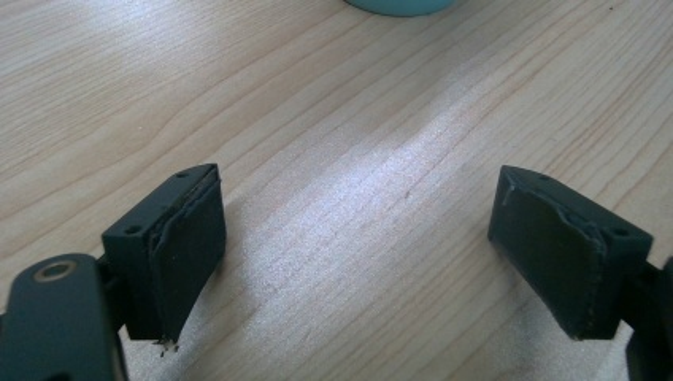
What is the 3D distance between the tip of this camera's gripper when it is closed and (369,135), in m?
0.018

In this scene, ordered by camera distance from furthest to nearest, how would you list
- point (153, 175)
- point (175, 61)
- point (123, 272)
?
1. point (175, 61)
2. point (153, 175)
3. point (123, 272)

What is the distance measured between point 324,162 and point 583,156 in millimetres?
87

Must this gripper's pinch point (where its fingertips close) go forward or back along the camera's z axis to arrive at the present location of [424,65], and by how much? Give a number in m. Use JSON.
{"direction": "forward", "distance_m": 0.023}

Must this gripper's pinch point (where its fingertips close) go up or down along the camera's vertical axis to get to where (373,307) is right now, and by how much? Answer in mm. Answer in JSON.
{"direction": "down", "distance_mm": 37}

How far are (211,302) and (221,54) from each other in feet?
0.301

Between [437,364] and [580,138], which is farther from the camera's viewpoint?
[580,138]

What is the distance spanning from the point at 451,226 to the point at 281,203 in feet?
0.171

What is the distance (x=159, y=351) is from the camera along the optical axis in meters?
0.089

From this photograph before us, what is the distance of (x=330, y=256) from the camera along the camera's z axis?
0.328 ft

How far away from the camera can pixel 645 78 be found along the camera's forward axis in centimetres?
13.0

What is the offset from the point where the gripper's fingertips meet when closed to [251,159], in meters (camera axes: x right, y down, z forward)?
(-0.033, -0.006, 0.005)

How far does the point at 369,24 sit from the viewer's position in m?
0.140

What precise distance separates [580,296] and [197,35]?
148 millimetres

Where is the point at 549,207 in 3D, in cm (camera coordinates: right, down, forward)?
(4.2, 0.3, 6.8)

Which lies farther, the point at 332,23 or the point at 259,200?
the point at 332,23

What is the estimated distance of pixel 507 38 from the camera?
13.8 centimetres

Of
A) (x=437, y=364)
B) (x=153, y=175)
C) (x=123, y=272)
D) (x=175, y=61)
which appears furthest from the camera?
(x=175, y=61)

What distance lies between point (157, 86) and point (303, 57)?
55mm

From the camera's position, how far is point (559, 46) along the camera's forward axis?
137 mm

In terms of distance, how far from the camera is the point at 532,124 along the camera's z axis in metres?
0.121

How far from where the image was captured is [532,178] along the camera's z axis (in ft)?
0.256

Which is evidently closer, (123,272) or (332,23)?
(123,272)

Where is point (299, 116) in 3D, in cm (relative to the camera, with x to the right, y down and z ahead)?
(-1.3, -2.6, 12.0)

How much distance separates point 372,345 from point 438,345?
0.018 meters

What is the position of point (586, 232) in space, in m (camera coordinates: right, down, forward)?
(0.044, 0.007, 0.061)

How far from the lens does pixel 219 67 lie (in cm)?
12.9
